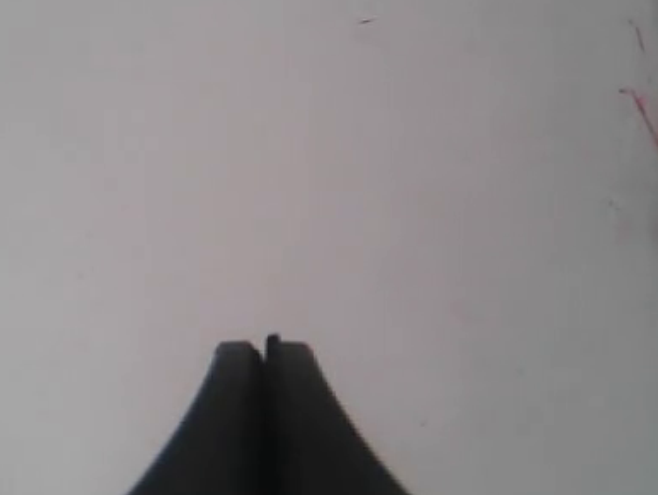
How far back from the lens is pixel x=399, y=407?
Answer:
0.258 metres
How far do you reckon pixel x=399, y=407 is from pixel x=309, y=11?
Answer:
0.125 metres
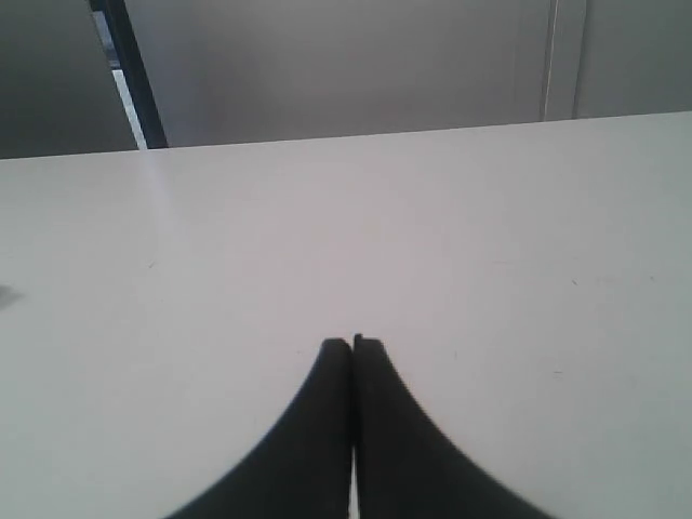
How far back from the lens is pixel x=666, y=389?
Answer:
0.315 metres
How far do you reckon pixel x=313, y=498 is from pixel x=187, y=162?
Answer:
0.701 metres
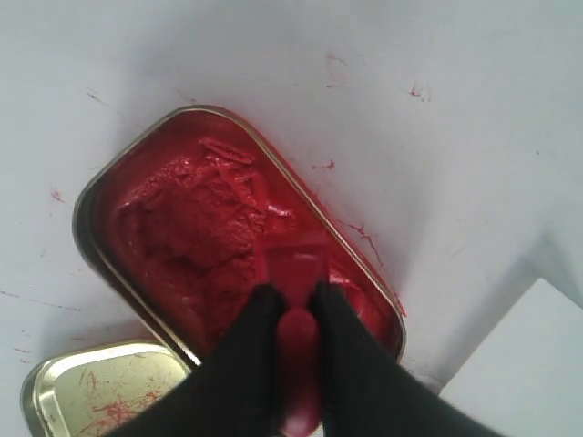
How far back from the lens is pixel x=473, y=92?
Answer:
0.181 metres
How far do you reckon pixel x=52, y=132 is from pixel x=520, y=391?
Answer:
0.235 metres
